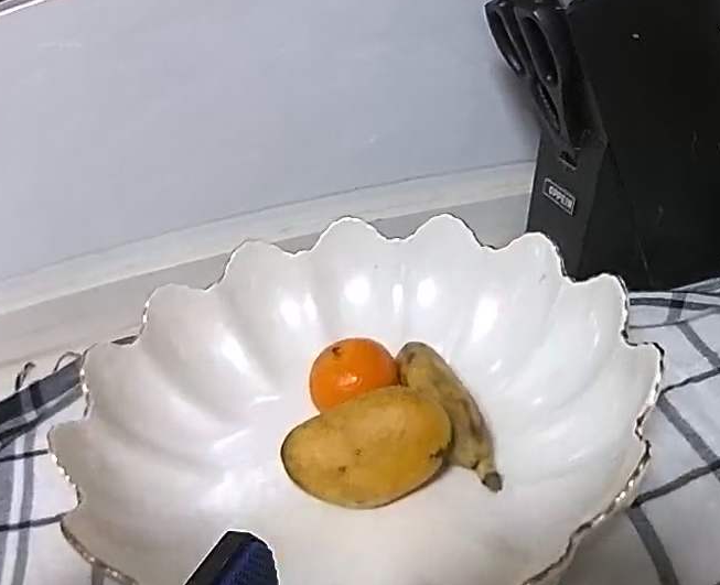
Q: For this image, determine the depth of the white scalloped bowl at 202,356.
A: 15.5 in
Q: From the camera, how far is the mango at 367,446?
A: 11.4 in
Q: From where this photo was taken, how far away is the tangerine at 353,372?
A: 13.4 in
Q: Quick one: depth of the small banana at 470,432?
A: 12.2 in
Q: Check which of the surface at 598,466 and the black knife block at 643,136 is farther from the camera.
A: The black knife block at 643,136
Q: How far does the surface at 17,54 sit from the tangerine at 353,372?
A: 12.4 in
Q: camera to the surface at 215,515 distance pls
A: 12.7 in
Q: how much further is the surface at 97,236 than the surface at 17,54 from the cam
A: 3.0 in
